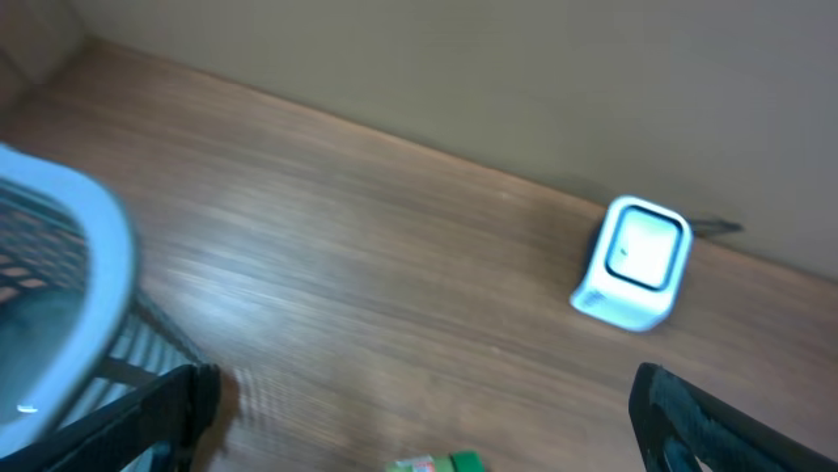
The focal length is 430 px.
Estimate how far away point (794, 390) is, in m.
0.47
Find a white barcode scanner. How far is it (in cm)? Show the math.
Position in the image: (626, 290)
Opposite edges: (612, 323), (661, 207)
Size in the image = √((661 - 612)² + (323 - 207)²) = 126 px
Real size ≈ 13.8 cm
Distance = focal length × real size / size in the image = 430 × 13.8 / 126 = 47.1 cm
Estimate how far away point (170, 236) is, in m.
0.49
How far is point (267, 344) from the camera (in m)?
0.45
